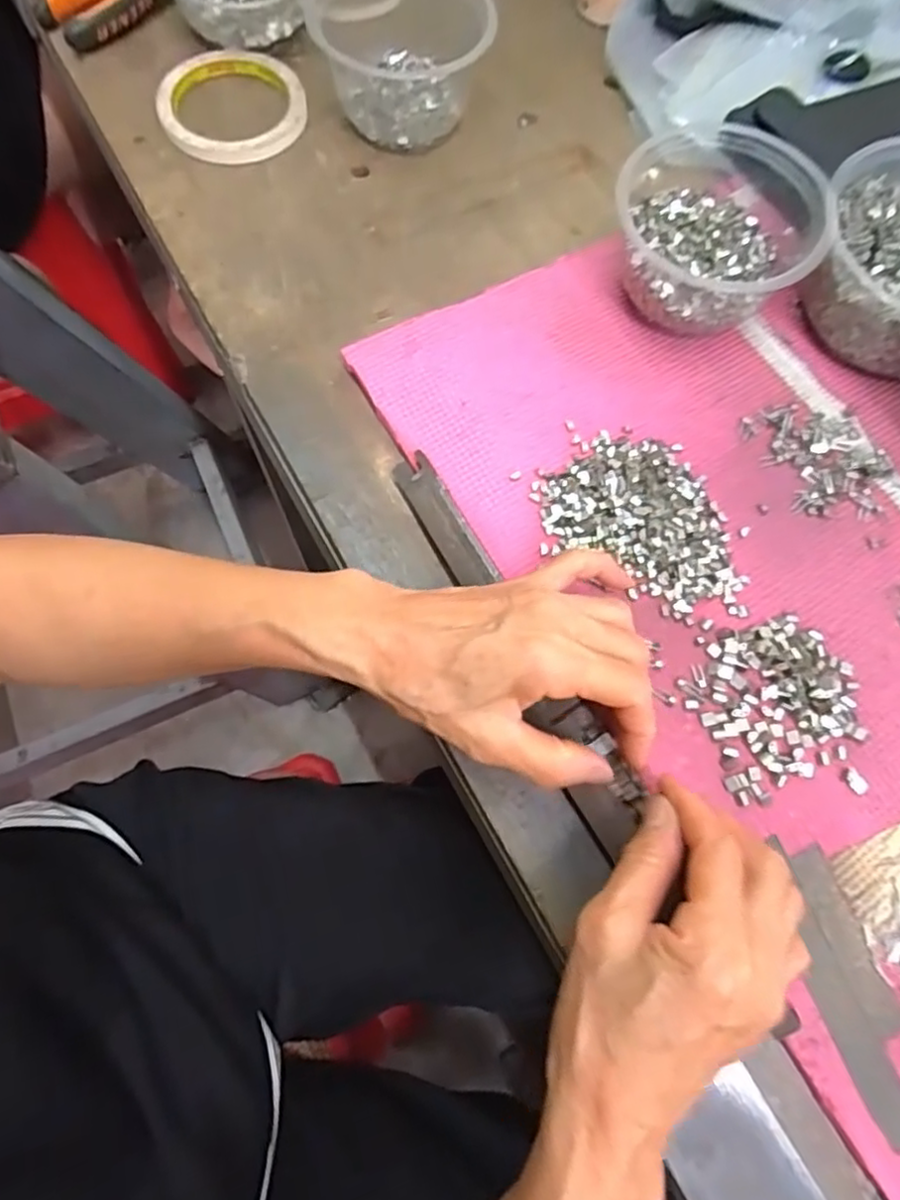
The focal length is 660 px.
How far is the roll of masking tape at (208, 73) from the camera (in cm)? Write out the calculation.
Edge pixels: (155, 108), (307, 108)
Actual size ≈ 10.5 cm
Apparent size = 307 - 155 = 152 px
Depth = focal length · actual size / apparent size = 660 · 10.5 / 152 = 45.6 cm
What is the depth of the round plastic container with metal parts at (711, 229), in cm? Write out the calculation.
Edge pixels: (620, 227), (832, 227)
Actual size ≈ 12.3 cm
Apparent size = 832 - 620 = 212 px
Depth = focal length · actual size / apparent size = 660 · 12.3 / 212 = 38.3 cm
